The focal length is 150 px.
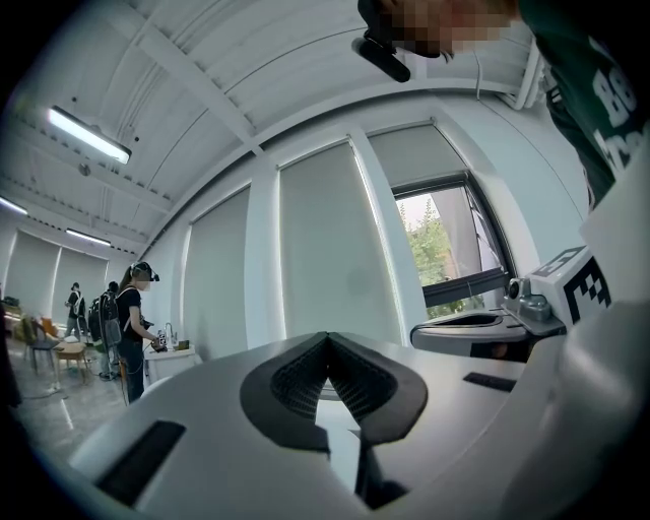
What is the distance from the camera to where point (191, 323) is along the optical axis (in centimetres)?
153.6

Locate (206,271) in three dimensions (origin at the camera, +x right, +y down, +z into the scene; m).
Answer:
(-1.489, 0.161, 1.619)

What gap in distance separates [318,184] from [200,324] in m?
2.062

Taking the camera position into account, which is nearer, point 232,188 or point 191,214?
point 232,188

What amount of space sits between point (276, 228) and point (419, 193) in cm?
123.5

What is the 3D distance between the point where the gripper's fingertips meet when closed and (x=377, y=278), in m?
0.878

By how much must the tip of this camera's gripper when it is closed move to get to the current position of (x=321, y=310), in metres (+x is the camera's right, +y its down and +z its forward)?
(-0.043, 0.296, 0.895)

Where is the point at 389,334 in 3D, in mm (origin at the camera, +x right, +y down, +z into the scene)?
(374, 453, 822)

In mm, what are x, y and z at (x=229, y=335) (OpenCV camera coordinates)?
(-954, 754, 1260)

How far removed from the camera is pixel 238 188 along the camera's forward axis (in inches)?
66.49

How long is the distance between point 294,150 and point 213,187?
1.272 metres

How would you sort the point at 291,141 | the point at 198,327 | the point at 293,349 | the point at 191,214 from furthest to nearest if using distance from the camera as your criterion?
the point at 191,214
the point at 198,327
the point at 291,141
the point at 293,349

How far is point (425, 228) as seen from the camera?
1.069m

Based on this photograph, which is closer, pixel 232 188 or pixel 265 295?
pixel 265 295

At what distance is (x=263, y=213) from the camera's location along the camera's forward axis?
47.10 inches

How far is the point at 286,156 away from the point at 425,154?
133.6 cm

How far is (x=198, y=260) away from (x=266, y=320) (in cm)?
163.4

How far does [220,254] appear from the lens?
1.577 metres

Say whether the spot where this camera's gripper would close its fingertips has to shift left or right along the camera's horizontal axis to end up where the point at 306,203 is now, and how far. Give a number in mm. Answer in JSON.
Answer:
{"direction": "left", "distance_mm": 184}

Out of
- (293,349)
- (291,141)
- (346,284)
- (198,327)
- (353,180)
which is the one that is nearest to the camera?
(293,349)

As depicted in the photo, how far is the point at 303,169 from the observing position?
1404 millimetres

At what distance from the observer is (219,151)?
4.736ft

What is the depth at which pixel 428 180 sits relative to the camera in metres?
0.990

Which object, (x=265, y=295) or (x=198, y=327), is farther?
(x=198, y=327)

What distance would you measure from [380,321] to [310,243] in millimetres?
735

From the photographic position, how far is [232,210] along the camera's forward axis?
1.712 m

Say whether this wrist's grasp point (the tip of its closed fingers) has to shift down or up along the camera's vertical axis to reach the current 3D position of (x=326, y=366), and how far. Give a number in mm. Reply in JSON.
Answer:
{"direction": "down", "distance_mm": 24}
